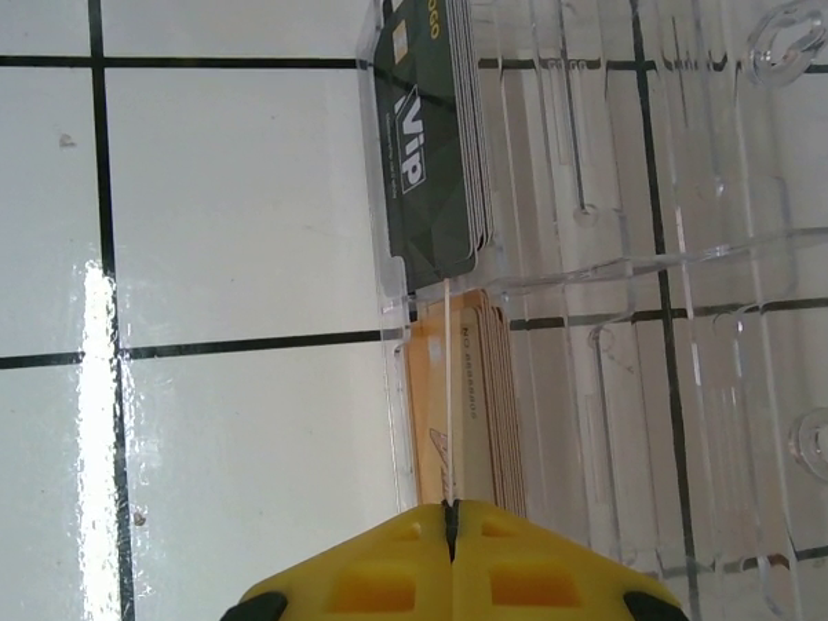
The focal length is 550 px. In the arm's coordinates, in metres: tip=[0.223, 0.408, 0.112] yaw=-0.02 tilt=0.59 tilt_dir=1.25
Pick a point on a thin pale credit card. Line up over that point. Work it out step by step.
Thin pale credit card: pixel (448, 413)
Spot straight below the gripper: (396, 464)
Offset right in the image ≈ 0.010 m
Offset up in the image ≈ 0.019 m
Image right, in the arm's axes = (cos(yaw), sin(yaw)) = (cos(-0.02), sin(-0.02)) = (1.000, -0.020)
Image up, in the arm's axes = (-sin(yaw), cos(yaw)) = (0.020, 1.000)
Move = offset right × image right + offset up × image up = 0.010 × (1.000, -0.020) + 0.019 × (0.020, 1.000) = (0.010, 0.019) m
Goal = tip + move = (0.223, 0.408) + (0.010, 0.019) = (0.233, 0.427) m
Length of the move = √(0.010² + 0.019²) = 0.021 m
Lined up before moving (within 0.02 m)? 0.021 ≥ 0.02, so no
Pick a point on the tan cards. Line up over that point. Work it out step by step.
Tan cards: pixel (485, 400)
Spot straight below the gripper: (396, 464)
Offset right in the image ≈ 0.019 m
Offset up in the image ≈ 0.022 m
Image right, in the arm's axes = (cos(yaw), sin(yaw)) = (cos(-0.02), sin(-0.02)) = (1.000, -0.020)
Image up, in the arm's axes = (-sin(yaw), cos(yaw)) = (0.020, 1.000)
Move = offset right × image right + offset up × image up = 0.019 × (1.000, -0.020) + 0.022 × (0.020, 1.000) = (0.019, 0.022) m
Goal = tip + move = (0.223, 0.408) + (0.019, 0.022) = (0.242, 0.430) m
Length of the move = √(0.019² + 0.022²) = 0.029 m
Lined up before moving (within 0.02 m)? 0.029 ≥ 0.02, so no
